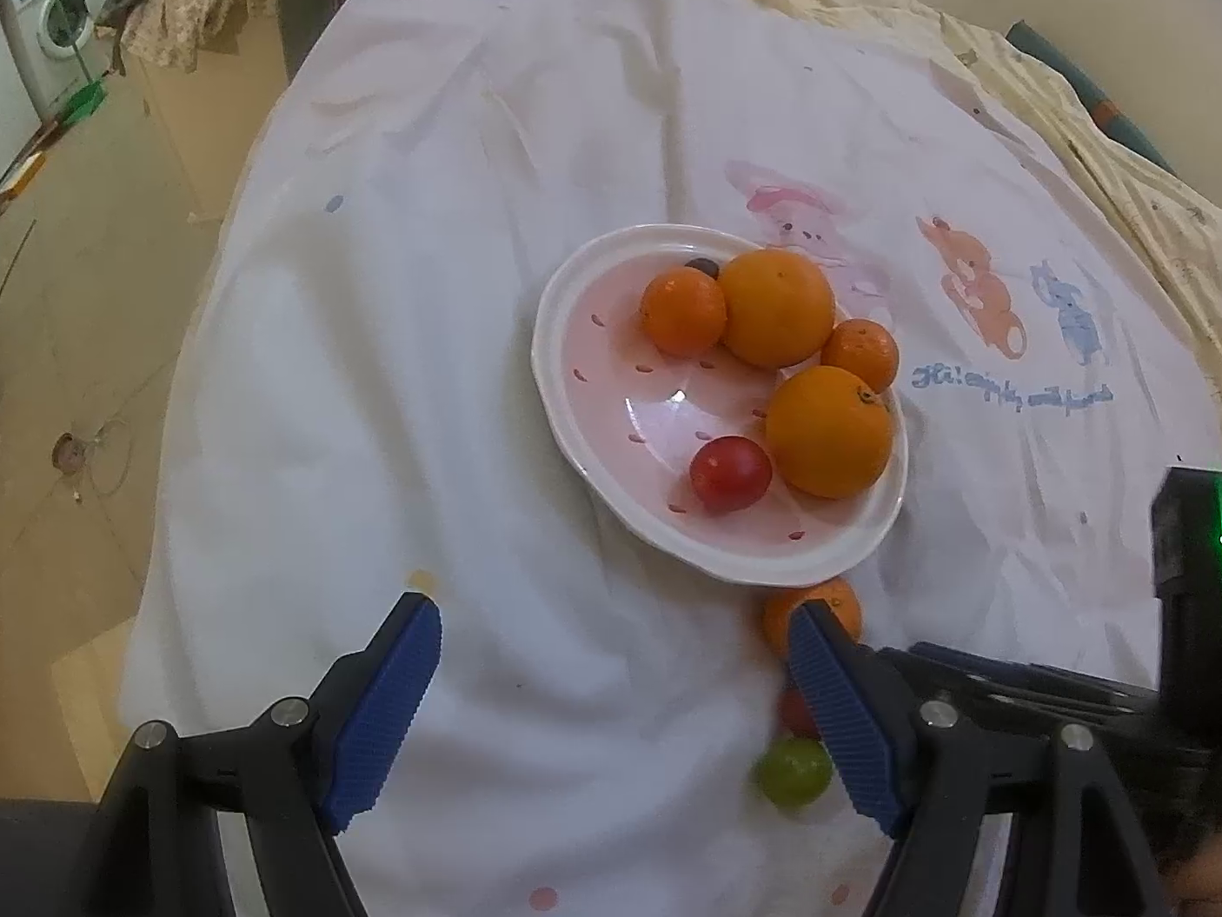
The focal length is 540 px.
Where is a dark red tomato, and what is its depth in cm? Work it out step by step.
Position in the image: (732, 472)
Edge pixels: (719, 438), (742, 507)
Size in the image = √((742 − 719)² + (507 − 438)²) = 73 px
True size ≈ 3.1 cm
Distance from the camera = focal length × true size / size in the image = 540 × 3.1 / 73 = 22.9 cm
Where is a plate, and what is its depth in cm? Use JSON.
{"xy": [631, 413], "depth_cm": 24.5}
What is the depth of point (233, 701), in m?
0.14
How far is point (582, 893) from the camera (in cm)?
14.4
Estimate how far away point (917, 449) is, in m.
0.26
